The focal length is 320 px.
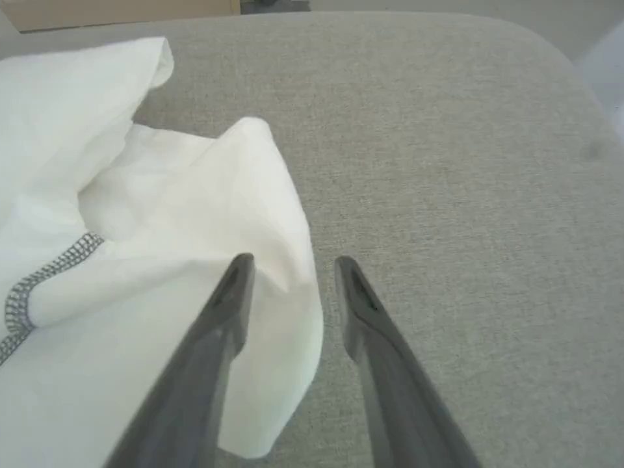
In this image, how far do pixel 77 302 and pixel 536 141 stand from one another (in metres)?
0.283

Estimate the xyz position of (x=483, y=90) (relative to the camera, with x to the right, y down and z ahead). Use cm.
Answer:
(11.9, -10.0, 23.2)

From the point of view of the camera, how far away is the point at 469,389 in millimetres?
160

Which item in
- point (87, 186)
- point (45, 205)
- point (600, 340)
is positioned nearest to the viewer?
point (45, 205)

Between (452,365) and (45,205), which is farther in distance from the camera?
(452,365)

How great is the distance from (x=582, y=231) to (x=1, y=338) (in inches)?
12.42

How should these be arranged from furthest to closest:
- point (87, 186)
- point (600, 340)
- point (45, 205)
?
point (600, 340), point (87, 186), point (45, 205)

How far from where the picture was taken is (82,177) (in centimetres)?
14.4

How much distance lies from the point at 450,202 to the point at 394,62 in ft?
0.359

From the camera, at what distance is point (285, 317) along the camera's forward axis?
0.139m

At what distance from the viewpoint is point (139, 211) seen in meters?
0.157

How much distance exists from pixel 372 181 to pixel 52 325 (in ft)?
0.583

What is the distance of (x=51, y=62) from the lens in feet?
0.471

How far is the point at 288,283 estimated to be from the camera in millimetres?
140

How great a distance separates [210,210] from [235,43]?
0.135 metres

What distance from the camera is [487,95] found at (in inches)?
9.08

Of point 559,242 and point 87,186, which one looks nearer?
point 87,186

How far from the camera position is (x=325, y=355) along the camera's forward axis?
0.151m

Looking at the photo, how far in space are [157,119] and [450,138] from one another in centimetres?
18.0

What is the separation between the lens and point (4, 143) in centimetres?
12.8

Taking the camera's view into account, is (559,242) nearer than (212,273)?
No

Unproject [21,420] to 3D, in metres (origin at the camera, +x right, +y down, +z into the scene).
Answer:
(-0.126, 0.082, 0.125)

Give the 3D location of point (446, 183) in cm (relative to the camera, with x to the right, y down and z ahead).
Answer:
(8.0, -3.0, 19.7)
